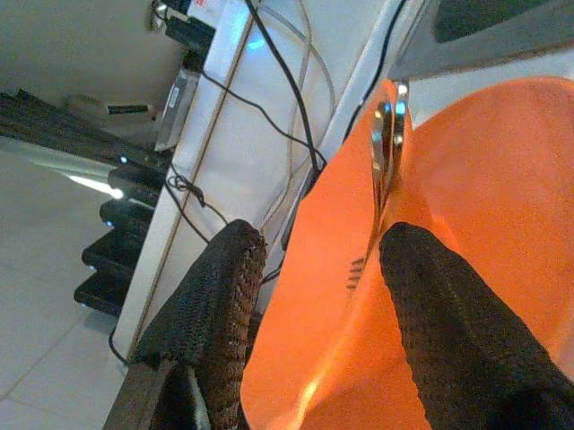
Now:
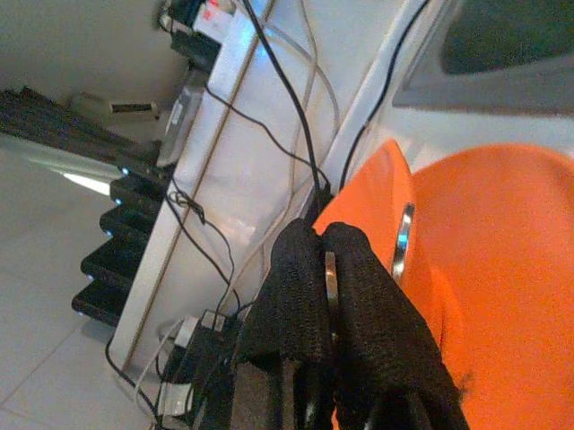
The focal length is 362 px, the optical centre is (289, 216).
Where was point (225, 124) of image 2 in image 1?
[222, 108]
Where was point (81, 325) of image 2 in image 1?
[83, 317]
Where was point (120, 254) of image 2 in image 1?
[121, 245]
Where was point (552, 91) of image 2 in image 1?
[544, 31]
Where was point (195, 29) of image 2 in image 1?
[189, 15]
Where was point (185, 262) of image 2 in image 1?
[186, 246]
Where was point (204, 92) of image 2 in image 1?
[200, 76]
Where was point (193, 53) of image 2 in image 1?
[187, 40]
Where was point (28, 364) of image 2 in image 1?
[33, 354]
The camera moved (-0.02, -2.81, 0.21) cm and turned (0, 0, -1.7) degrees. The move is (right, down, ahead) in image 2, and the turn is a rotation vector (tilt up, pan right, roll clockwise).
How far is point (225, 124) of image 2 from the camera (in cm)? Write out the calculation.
Match in image 1: (222, 108)
Lens distortion: small
With the camera's turn undone = (222, 108) rotated by (0, 0, 1.7) degrees = (225, 106)
Disparity in y = 106 - 124 = -18 px
Pixels from centre = 106 - 216 = -110 px
Depth = (focal length * move down - pixels from centre * move ahead) / disparity = (362 * (-2.81) - (-110) * 0.21) / (-18) = (-1017.22 - (-23.1)) / (-18) = -994.12 / (-18) = 55.2 cm
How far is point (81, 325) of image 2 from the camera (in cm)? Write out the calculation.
Match in image 1: (83, 317)
Lens distortion: small
With the camera's turn undone = (83, 317) rotated by (0, 0, 1.7) degrees = (80, 311)
Disparity in y = 311 - 325 = -14 px
Pixels from centre = 311 - 216 = 95 px
Depth = (focal length * move down - pixels from centre * move ahead) / disparity = (362 * (-2.81) - 95 * 0.21) / (-14) = (-1017.22 - 19.95) / (-14) = -1037.17 / (-14) = 74.1 cm
